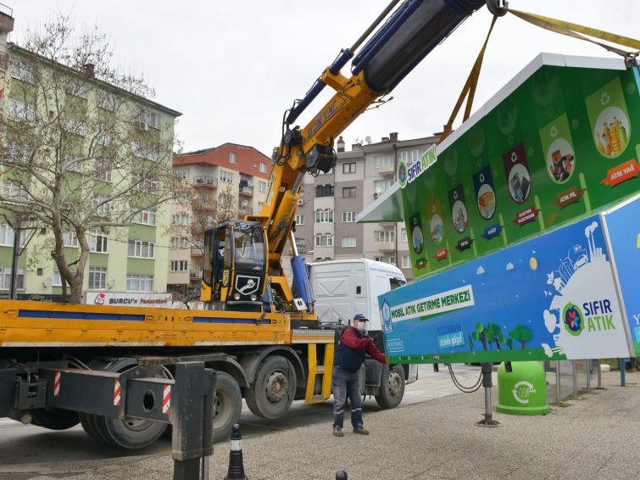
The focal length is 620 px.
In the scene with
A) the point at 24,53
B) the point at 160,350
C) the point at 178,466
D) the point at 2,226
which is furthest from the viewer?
the point at 2,226

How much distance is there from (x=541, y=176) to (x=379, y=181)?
175ft

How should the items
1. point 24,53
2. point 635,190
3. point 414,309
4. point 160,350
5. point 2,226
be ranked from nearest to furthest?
point 635,190
point 414,309
point 160,350
point 24,53
point 2,226

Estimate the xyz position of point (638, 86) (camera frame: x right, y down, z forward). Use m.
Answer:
(2.41, -1.16, 4.54)

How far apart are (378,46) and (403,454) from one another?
596 centimetres

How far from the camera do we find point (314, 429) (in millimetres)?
9846

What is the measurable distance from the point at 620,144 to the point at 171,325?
5.73m

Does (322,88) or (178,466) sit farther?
(322,88)

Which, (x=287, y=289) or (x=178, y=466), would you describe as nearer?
(x=178, y=466)

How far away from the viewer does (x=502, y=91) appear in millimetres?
5500

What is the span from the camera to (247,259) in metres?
10.9

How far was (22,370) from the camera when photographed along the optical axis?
683 cm

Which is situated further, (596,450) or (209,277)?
(209,277)

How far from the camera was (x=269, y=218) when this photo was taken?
11.9 meters

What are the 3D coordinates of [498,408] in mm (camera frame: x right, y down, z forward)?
(3375, 3188, 11602)

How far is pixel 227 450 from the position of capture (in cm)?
802

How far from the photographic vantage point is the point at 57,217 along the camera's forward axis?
2108 cm

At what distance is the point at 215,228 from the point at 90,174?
13.4 meters

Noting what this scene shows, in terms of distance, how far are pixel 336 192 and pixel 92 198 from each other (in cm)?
3940

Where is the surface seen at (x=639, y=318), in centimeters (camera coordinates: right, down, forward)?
(220, 54, 415)

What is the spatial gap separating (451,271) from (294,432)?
468 cm

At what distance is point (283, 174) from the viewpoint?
1181 centimetres

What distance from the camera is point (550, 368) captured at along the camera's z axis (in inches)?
615
